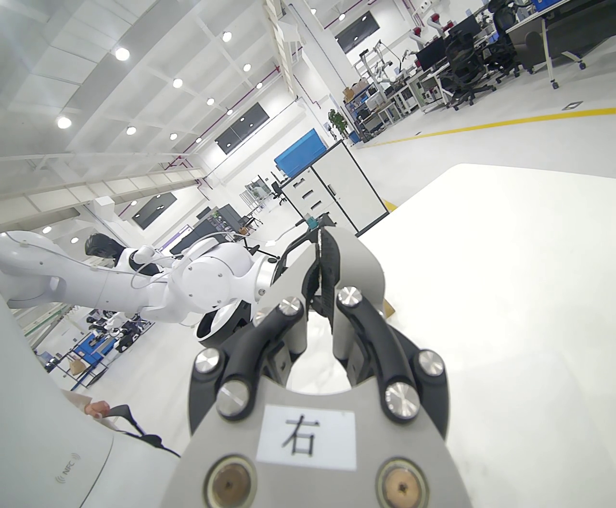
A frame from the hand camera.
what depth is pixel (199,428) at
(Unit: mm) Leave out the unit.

53

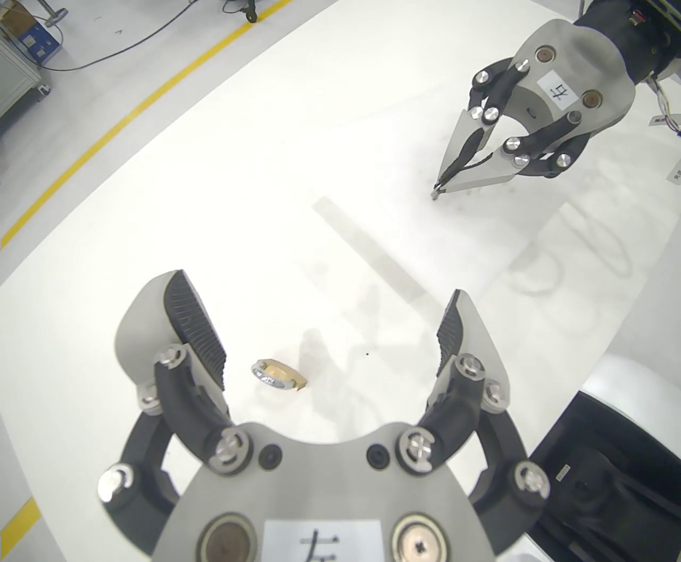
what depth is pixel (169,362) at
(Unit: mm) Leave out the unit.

74

